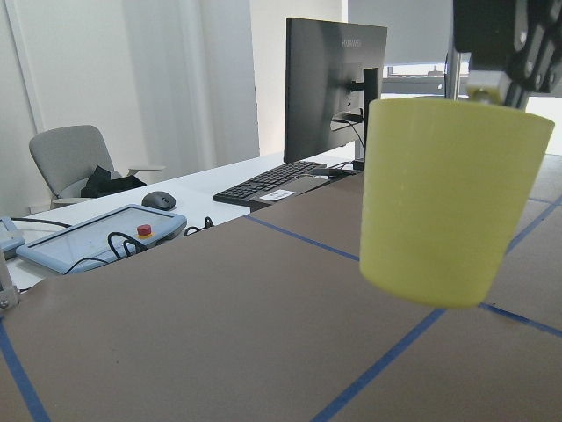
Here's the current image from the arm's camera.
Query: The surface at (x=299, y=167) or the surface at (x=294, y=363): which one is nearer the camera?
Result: The closer one is the surface at (x=294, y=363).
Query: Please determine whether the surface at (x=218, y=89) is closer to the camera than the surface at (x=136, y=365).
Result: No
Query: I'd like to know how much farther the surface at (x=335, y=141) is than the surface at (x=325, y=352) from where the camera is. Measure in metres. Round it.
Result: About 0.69 metres further away.
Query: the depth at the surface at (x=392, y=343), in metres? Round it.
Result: 0.41 metres.
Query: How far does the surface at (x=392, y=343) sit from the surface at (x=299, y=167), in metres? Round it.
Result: About 0.98 metres apart.
